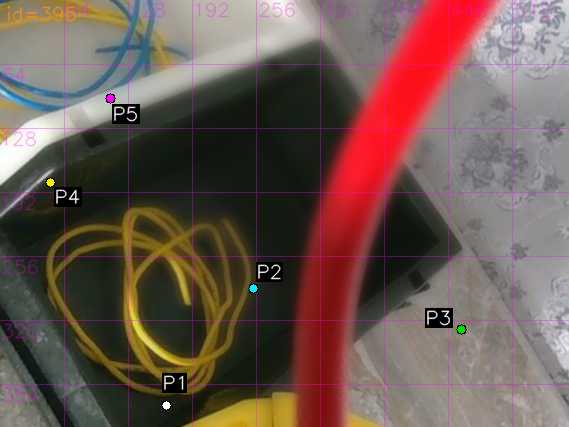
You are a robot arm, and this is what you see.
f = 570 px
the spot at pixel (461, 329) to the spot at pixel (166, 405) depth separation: 10cm.
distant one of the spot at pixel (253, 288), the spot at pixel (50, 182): The spot at pixel (253, 288).
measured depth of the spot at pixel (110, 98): 21cm.
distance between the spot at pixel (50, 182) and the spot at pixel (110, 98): 4cm.
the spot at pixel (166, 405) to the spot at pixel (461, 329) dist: 19cm.
